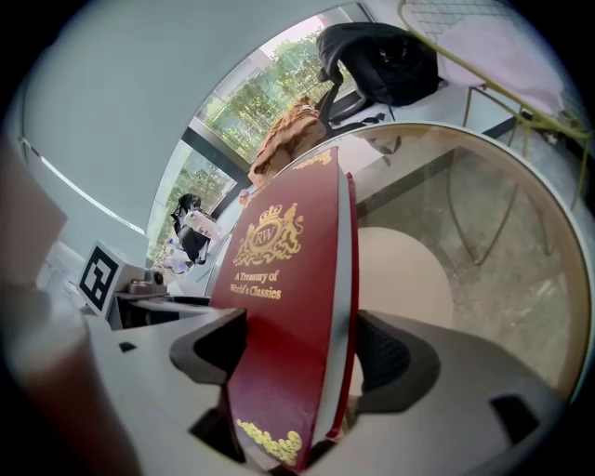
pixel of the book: (279, 306)
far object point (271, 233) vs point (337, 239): point (271, 233)
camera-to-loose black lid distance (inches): Not in view
